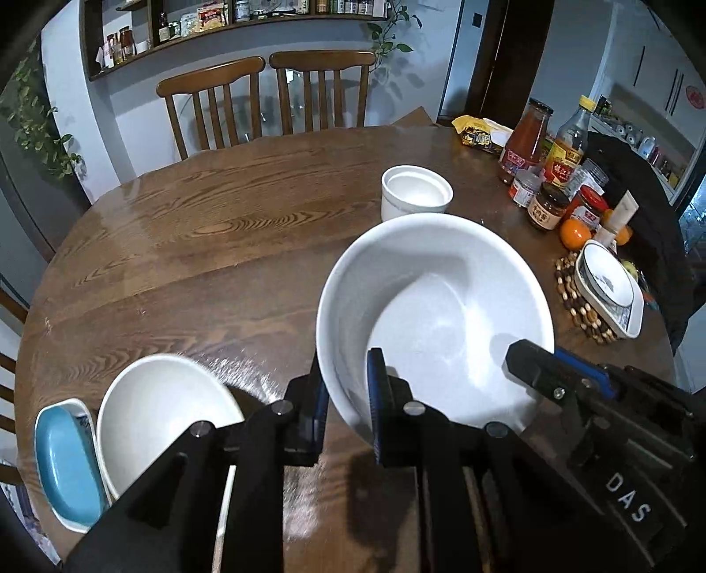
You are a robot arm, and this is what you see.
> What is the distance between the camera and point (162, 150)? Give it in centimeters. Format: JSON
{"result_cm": 96.0}
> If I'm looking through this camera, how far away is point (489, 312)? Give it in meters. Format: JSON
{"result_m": 0.143}
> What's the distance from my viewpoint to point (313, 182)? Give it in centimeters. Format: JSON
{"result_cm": 38.2}
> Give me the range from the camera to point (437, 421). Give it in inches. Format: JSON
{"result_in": 2.7}
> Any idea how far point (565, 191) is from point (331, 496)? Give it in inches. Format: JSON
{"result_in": 22.8}
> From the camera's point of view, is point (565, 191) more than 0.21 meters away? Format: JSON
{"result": true}
